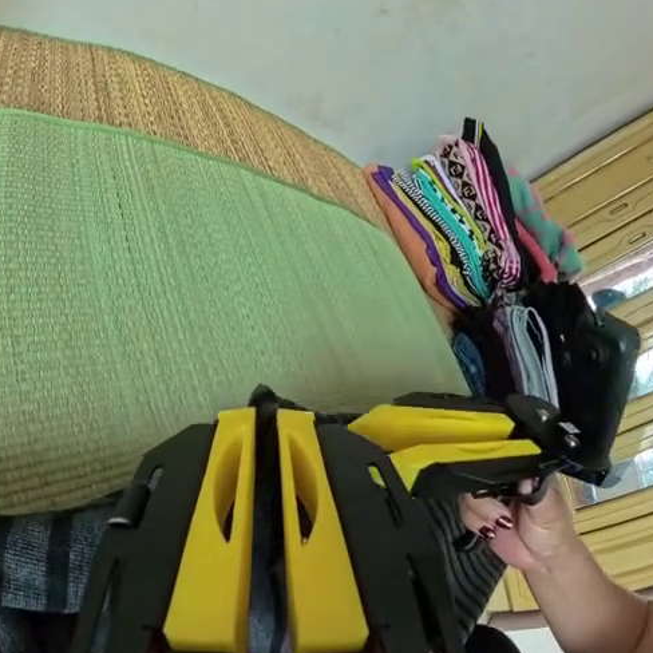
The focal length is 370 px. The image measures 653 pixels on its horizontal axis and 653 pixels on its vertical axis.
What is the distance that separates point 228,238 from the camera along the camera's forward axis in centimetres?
43.9

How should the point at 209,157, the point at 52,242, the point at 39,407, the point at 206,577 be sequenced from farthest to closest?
the point at 209,157 → the point at 52,242 → the point at 39,407 → the point at 206,577

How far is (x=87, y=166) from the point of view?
336mm

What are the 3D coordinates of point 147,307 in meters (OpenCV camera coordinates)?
(-0.152, -0.022, 0.303)

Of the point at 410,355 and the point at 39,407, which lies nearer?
the point at 39,407

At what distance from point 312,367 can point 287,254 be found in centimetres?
17.5

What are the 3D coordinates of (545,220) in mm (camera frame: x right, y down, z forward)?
(700, -372, 1116)

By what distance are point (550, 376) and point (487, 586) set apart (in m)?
0.524

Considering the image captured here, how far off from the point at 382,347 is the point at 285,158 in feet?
1.363

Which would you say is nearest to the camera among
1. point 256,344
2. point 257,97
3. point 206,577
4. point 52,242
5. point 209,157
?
point 206,577

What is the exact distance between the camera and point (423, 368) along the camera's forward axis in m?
0.683

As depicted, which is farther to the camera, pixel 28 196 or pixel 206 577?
pixel 28 196

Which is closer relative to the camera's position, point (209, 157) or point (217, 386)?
point (217, 386)

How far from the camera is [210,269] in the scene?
0.388 m

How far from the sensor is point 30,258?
0.239m

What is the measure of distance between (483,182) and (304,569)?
3.313 ft

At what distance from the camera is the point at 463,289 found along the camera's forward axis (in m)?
0.937

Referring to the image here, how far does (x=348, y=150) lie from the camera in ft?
3.392

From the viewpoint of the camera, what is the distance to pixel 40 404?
0.194 m

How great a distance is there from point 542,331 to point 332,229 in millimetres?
506

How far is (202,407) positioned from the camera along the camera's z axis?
0.290m

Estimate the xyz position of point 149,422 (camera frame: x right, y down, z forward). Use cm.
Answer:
(-13.0, 6.6, 24.8)

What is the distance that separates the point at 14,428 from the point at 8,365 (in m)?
0.045
